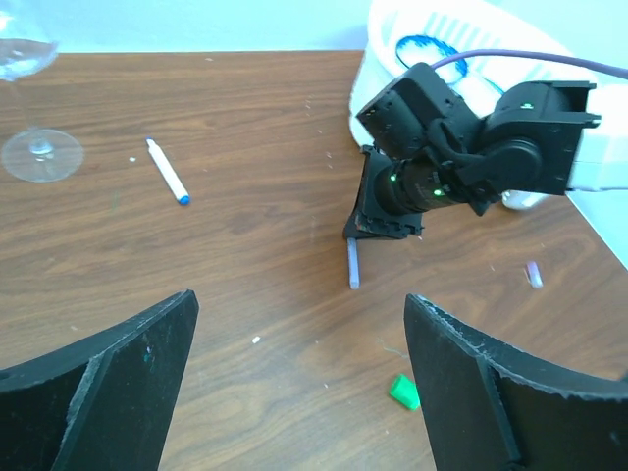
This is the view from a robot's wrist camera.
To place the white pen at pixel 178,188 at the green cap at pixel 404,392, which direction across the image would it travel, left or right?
Right.

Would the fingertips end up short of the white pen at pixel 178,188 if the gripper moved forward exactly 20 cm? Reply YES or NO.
YES.

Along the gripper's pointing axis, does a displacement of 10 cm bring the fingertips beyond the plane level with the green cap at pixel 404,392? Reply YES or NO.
YES.

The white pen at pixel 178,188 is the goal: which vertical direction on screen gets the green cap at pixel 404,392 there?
Up.

